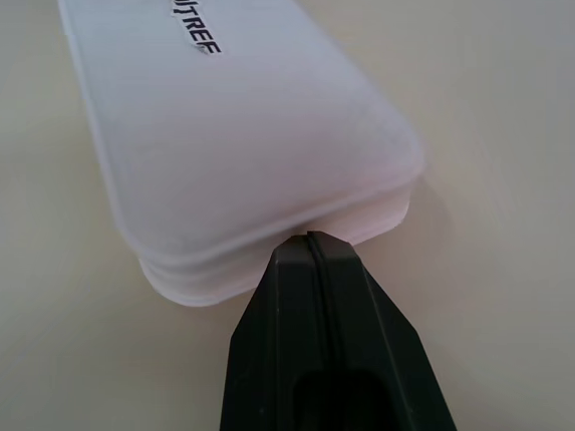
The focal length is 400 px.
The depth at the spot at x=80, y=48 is 11.8 centimeters.
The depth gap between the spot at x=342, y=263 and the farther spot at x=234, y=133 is 2.7 centimeters.
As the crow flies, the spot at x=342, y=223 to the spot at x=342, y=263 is 2.7 centimeters.
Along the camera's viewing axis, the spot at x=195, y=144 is 9.8 centimeters out.
